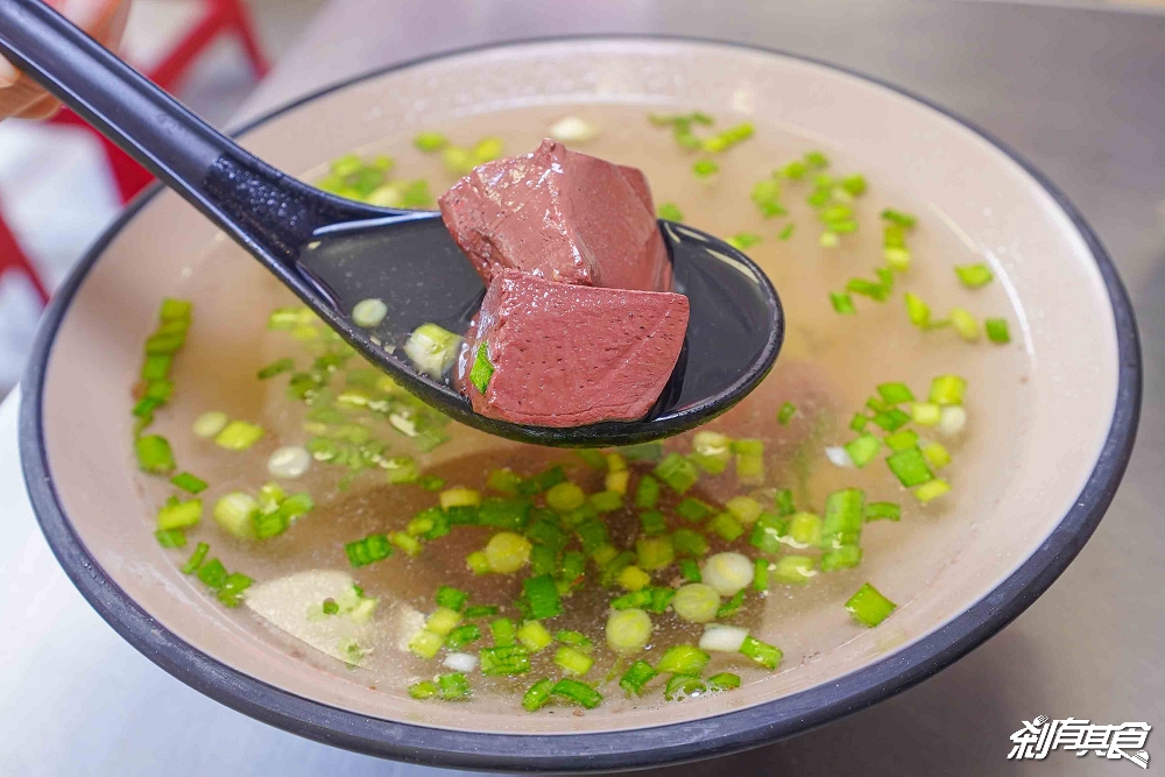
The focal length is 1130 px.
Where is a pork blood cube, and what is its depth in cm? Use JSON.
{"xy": [559, 219], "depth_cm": 17.3}
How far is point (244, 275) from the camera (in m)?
0.23
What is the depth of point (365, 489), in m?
0.20
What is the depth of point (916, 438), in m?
0.20
